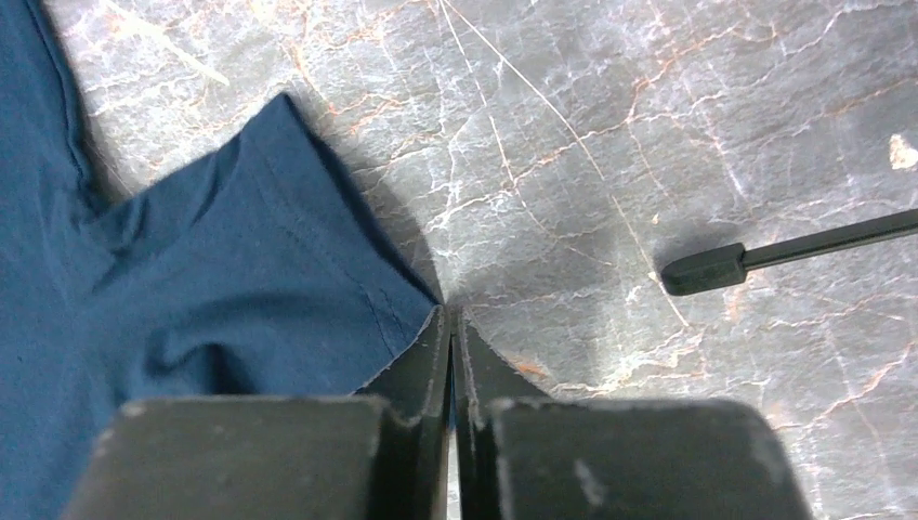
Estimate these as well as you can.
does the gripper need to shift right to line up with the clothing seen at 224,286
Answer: no
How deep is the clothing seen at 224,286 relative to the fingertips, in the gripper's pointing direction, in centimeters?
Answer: 1.4
